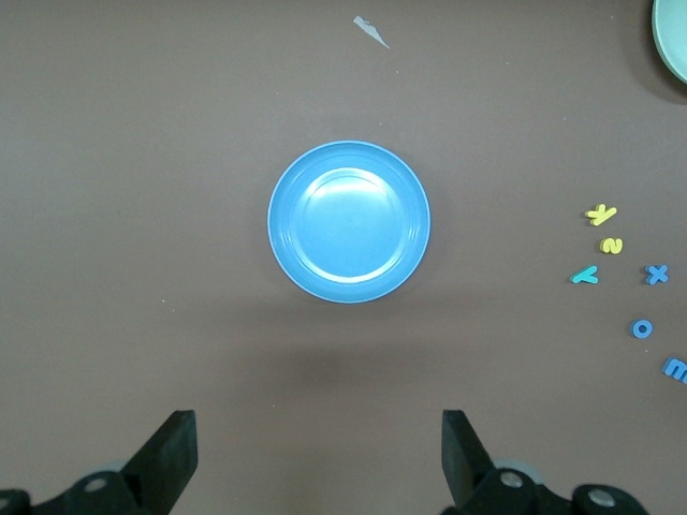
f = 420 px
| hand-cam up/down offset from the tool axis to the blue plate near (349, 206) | Up: 100 millimeters |
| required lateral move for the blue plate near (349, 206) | Right |
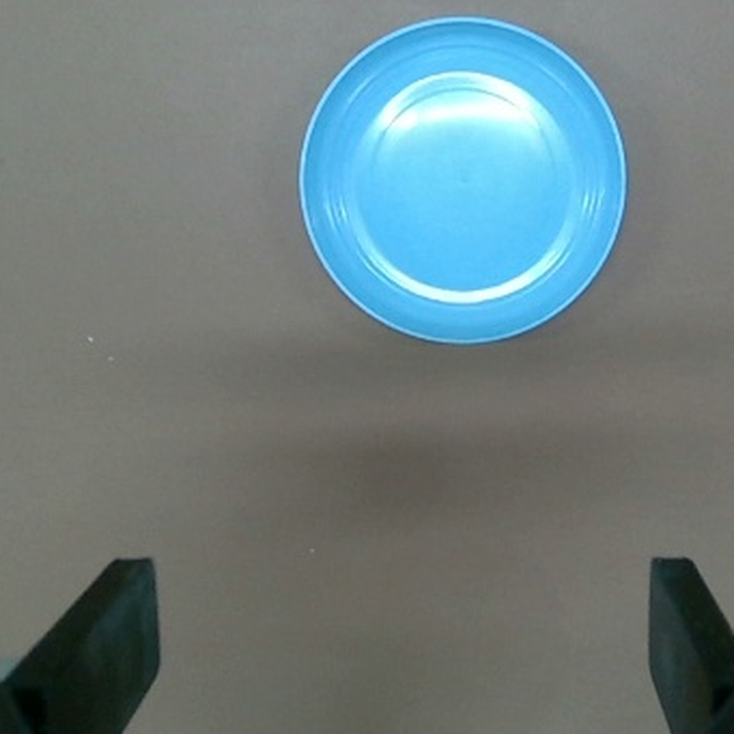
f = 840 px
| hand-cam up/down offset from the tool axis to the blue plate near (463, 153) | Up: 97 millimeters |
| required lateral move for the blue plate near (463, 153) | Right |
